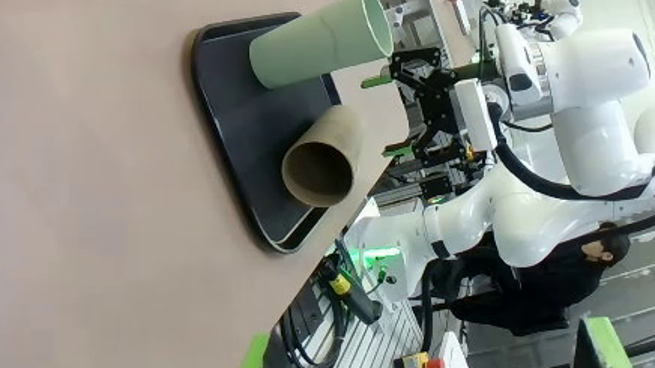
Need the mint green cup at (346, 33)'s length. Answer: Maybe 17.3 centimeters.
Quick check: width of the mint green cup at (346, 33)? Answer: roughly 7.1 centimeters
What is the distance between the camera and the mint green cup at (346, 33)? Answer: Roughly 58.5 centimeters from the viewpoint.
